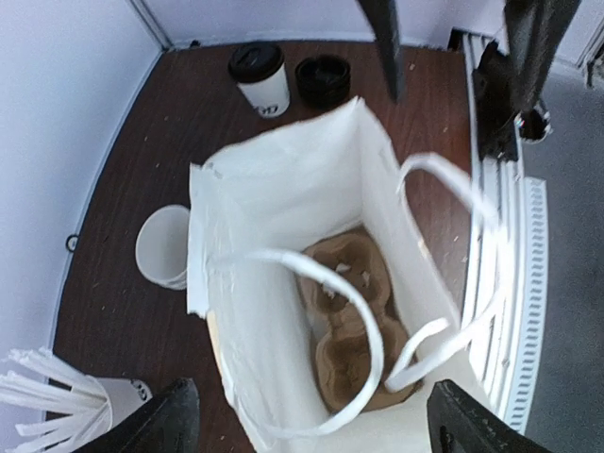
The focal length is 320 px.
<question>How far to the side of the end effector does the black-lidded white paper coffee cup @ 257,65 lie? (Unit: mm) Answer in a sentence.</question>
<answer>The left/right gap between the gripper fingers and the black-lidded white paper coffee cup @ 257,65 measures 82 mm to the left.</answer>
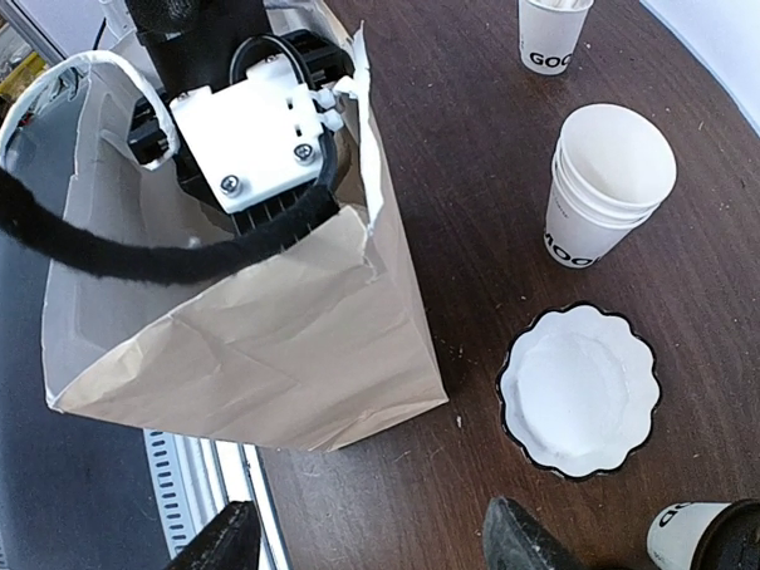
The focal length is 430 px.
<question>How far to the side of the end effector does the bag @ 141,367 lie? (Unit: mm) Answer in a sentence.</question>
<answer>The left/right gap between the gripper fingers and the bag @ 141,367 measures 67 mm to the left.</answer>
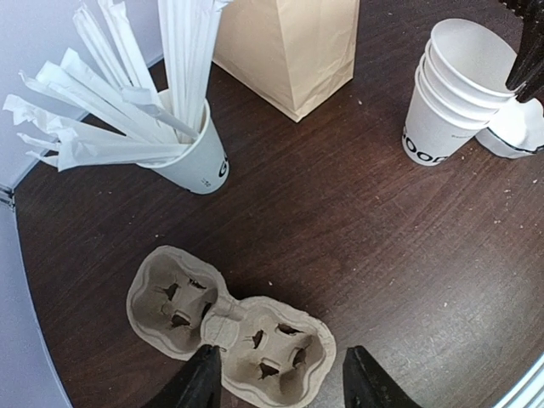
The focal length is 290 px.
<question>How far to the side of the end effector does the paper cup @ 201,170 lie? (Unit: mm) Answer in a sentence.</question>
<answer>The left/right gap between the gripper fingers and the paper cup @ 201,170 measures 81 mm to the left.</answer>
